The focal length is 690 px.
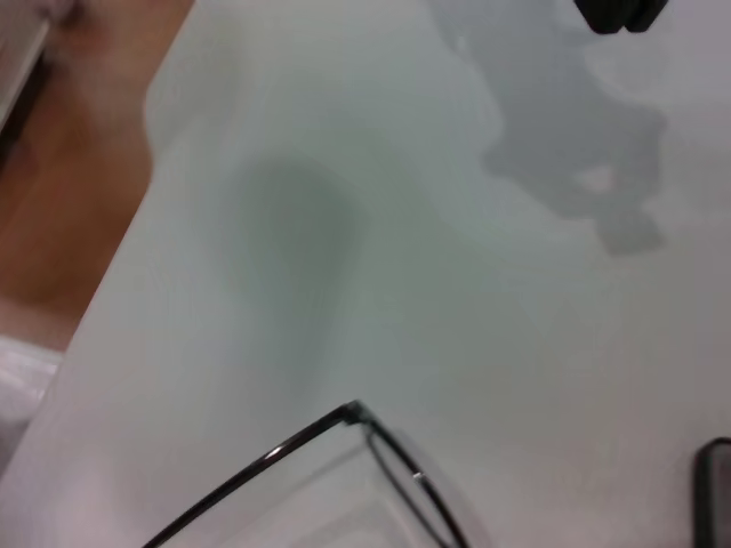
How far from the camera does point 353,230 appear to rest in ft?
1.086

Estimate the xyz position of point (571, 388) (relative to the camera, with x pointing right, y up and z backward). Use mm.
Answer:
(85, -49, -299)

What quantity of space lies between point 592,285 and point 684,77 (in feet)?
0.464

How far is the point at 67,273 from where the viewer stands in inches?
38.49

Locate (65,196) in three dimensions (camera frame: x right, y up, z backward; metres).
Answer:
(-0.453, 0.116, -1.029)

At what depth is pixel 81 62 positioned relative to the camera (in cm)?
113.4

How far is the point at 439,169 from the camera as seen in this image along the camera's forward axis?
0.350 metres

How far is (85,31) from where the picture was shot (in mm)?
1159

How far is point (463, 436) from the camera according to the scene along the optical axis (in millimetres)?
289

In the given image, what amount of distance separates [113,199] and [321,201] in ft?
2.543

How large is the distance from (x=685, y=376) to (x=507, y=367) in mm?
77

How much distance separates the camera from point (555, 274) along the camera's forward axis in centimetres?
32.5

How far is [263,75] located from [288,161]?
0.057 meters

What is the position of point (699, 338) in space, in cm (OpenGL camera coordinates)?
(14.6, -2.8, -31.2)

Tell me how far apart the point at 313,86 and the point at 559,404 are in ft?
0.675

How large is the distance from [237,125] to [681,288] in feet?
0.759

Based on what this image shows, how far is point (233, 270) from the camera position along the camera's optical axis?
0.323 meters

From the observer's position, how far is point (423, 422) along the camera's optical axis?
292 millimetres
